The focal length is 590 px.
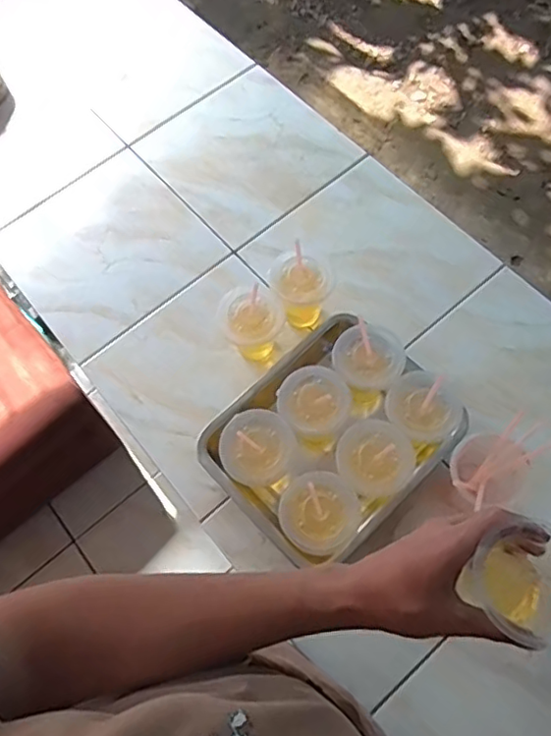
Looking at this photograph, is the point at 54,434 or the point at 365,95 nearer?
the point at 54,434

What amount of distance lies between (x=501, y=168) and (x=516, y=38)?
719 millimetres

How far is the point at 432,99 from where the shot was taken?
2351mm

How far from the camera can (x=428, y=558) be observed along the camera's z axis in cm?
44.9

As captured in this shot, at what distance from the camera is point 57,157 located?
3.396ft

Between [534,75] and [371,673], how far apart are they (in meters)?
2.47

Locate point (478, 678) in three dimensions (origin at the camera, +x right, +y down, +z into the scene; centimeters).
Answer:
(23.5, 35.8, 69.7)

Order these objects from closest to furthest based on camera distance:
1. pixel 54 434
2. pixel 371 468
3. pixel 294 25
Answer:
pixel 371 468 < pixel 54 434 < pixel 294 25

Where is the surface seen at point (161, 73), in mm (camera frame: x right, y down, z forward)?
(-220, -568, 1130)

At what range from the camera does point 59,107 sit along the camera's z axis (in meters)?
1.08

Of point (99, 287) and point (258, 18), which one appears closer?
point (99, 287)

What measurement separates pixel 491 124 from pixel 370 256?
168.8cm

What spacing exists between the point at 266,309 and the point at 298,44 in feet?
6.95

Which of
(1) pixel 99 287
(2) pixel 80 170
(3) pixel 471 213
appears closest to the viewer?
(1) pixel 99 287

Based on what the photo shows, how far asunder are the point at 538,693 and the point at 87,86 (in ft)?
3.89

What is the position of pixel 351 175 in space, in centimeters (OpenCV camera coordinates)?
(12.8, -32.6, 100.2)

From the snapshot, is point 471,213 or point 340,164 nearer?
point 340,164

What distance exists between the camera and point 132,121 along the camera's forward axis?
42.34 inches

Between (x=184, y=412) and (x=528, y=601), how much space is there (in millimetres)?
503

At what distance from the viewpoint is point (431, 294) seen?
0.90 meters

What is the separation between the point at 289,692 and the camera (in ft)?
1.31

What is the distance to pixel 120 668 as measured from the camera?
1.312 feet

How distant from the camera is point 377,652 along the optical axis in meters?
0.74
